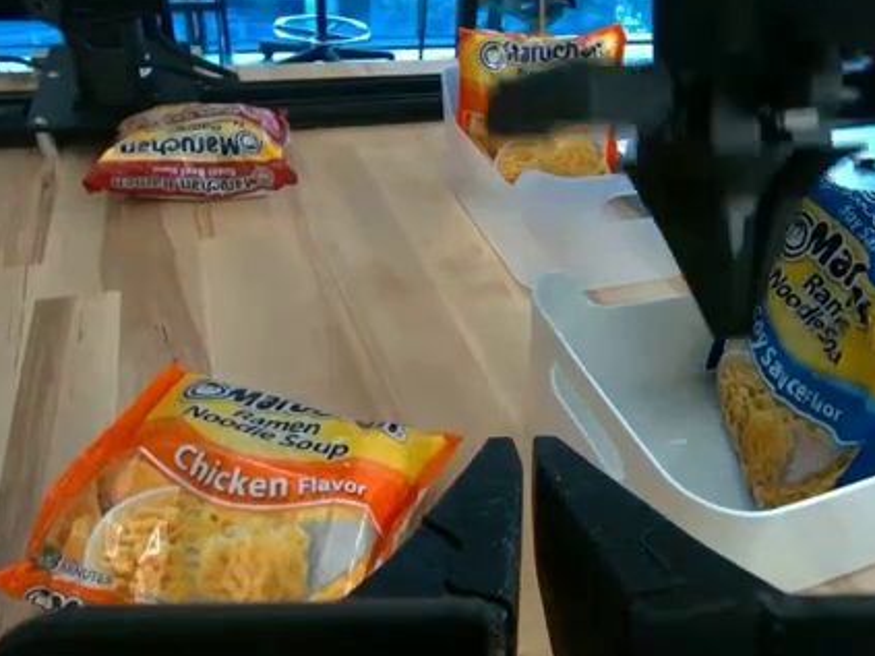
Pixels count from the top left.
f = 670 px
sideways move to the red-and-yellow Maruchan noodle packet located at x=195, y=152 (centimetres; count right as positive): -19.9
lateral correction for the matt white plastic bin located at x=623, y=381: right
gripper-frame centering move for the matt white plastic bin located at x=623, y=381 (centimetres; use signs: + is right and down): [6.9, 8.2]
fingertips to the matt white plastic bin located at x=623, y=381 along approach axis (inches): 8.7
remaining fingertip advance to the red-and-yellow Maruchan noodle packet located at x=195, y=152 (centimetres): 38.1
